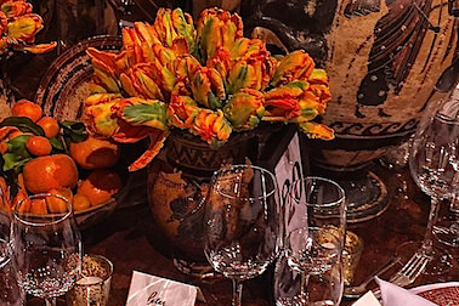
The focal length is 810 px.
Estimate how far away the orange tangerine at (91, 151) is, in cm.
115.7
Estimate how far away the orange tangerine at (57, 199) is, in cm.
104.8
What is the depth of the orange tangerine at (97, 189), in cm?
111.1
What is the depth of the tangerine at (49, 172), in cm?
107.6
